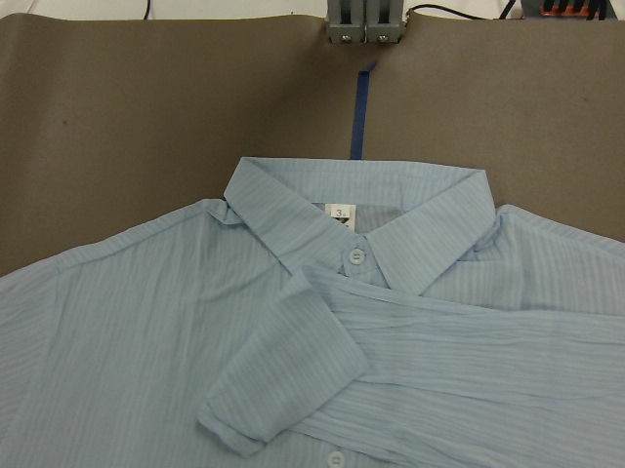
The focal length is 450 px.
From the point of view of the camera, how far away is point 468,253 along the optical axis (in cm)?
34.6

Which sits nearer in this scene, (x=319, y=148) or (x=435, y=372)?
(x=435, y=372)

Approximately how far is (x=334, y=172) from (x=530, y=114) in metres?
0.170

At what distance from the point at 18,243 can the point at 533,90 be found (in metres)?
0.462

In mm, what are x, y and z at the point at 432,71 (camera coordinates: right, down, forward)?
(103, -141, 395)

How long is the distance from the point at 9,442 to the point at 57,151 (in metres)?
0.246

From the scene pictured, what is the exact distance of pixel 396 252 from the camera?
0.351 m

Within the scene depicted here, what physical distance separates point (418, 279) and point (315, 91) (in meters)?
0.189

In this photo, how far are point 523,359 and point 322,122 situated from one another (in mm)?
245

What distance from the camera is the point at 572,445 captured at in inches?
11.90

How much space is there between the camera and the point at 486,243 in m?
0.345

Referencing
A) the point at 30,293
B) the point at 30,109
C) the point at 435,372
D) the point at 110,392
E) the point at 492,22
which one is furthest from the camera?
the point at 30,109

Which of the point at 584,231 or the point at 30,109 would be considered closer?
the point at 584,231

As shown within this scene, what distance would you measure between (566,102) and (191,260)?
33.7 centimetres

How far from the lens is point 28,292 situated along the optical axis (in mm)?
376

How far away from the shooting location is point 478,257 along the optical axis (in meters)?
0.344

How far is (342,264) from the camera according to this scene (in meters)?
0.353

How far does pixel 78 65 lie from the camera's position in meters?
0.438

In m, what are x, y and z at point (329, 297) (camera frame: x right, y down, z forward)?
(0.012, 0.050, 0.345)

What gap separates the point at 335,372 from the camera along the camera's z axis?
1.078 feet

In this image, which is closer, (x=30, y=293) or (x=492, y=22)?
(x=30, y=293)

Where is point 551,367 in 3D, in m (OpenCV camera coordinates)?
(0.167, 0.095, 0.317)

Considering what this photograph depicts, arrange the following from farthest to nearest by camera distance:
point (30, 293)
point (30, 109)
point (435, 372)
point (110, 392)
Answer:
1. point (30, 109)
2. point (30, 293)
3. point (110, 392)
4. point (435, 372)
